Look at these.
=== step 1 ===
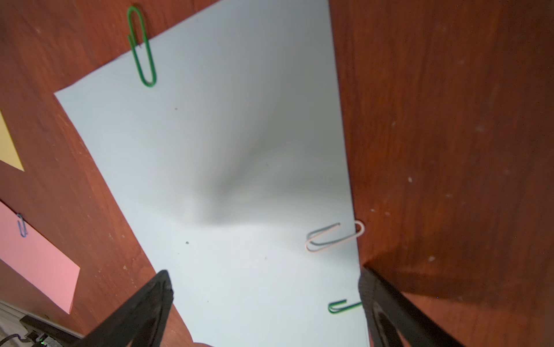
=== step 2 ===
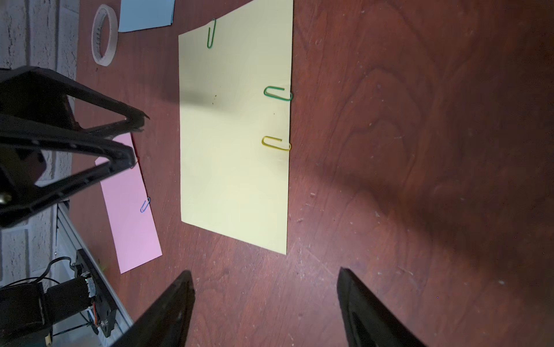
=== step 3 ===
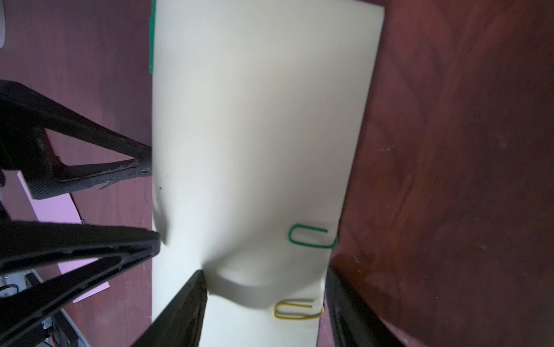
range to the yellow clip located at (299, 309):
10 centimetres.
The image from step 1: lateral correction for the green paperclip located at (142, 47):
Left.
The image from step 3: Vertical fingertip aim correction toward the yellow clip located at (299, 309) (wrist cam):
Down.
